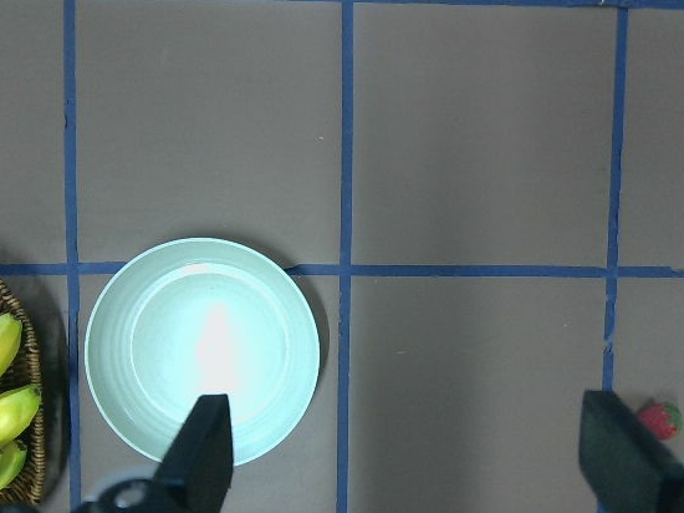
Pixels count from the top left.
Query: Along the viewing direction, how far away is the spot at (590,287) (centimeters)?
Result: 51.2 cm
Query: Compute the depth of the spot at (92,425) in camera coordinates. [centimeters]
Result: 52.1 cm
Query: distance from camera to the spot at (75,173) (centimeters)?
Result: 51.3 cm
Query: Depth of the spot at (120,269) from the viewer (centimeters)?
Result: 51.5 cm
